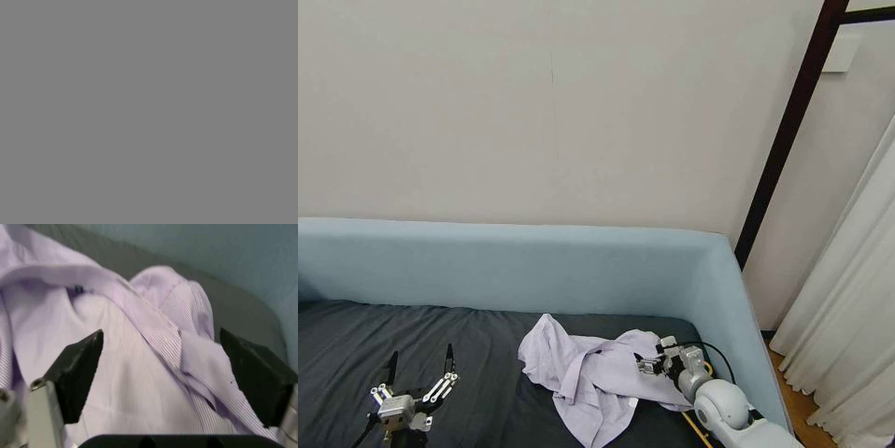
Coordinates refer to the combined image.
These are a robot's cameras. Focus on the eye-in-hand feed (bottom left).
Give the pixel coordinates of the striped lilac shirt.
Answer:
[139, 350]

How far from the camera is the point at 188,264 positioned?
0.460 m

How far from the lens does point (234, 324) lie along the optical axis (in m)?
0.340
